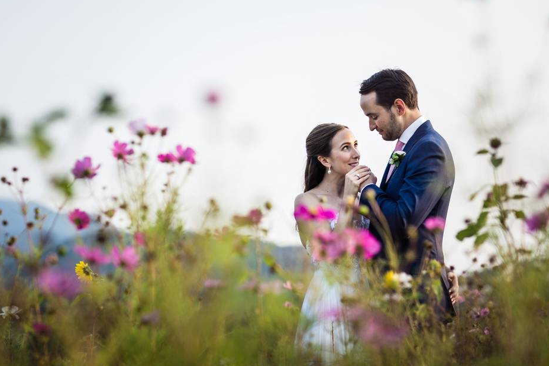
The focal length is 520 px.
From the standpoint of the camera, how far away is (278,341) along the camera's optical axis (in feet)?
7.60

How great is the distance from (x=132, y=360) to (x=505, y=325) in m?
1.43

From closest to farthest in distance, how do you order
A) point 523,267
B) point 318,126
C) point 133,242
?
point 523,267
point 133,242
point 318,126

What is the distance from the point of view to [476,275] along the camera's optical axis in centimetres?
331

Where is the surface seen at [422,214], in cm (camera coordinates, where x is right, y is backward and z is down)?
(82, -290, 17)

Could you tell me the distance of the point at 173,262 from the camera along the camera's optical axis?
2082 mm

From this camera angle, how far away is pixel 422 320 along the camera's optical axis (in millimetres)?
2007

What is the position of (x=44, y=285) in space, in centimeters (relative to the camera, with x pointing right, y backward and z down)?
(-99, -225, 44)

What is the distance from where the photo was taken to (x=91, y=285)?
244 cm

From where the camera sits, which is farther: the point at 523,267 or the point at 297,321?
the point at 297,321

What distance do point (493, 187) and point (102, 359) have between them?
165 centimetres

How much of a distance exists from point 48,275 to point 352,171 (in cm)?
173

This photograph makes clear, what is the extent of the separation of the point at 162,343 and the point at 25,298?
960 mm

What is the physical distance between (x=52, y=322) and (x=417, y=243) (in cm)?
189

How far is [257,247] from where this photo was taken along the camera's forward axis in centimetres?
230

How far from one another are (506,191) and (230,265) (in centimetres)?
111

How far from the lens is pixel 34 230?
2.68m

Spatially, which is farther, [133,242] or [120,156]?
[120,156]

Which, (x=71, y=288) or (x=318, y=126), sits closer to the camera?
(x=71, y=288)

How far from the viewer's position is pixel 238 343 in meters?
2.30

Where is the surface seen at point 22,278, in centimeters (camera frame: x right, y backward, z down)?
(-141, -290, 53)

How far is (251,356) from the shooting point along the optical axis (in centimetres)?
226

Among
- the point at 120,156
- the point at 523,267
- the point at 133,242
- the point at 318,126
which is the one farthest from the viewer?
the point at 318,126
